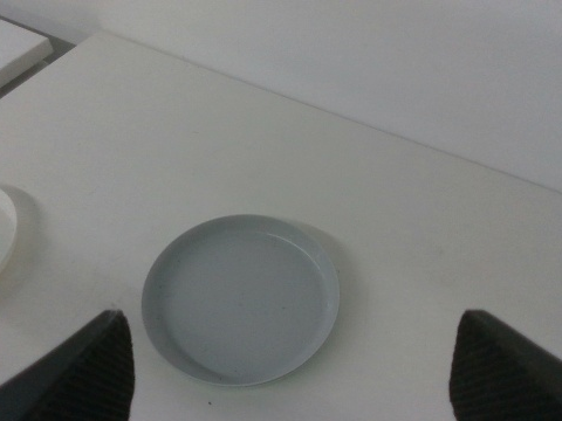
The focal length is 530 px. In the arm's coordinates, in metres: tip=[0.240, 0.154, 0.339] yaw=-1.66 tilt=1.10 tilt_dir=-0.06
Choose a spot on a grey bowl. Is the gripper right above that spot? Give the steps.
Grey bowl: at (242, 297)
Where the gripper would land: below the picture
Error right in the picture: about -0.051 m
Error up in the picture: about 0.230 m
Picture right, in the arm's axes = (cos(yaw), sin(yaw)) = (cos(-1.66), sin(-1.66)) = (-0.089, -0.996)
Picture up, in the arm's axes = (-sin(yaw), cos(yaw)) = (0.996, -0.089)
Move = error right * picture right + error up * picture up = -0.051 * (-0.089, -0.996) + 0.230 * (0.996, -0.089) = (0.234, 0.030) m
Target = tip + move = (0.240, 0.154) + (0.234, 0.030) = (0.474, 0.184) m
Distance to move = sqrt(0.234^2 + 0.030^2) = 0.236 m
Lined up (within 0.02 m)? 0.236 >= 0.02, so no
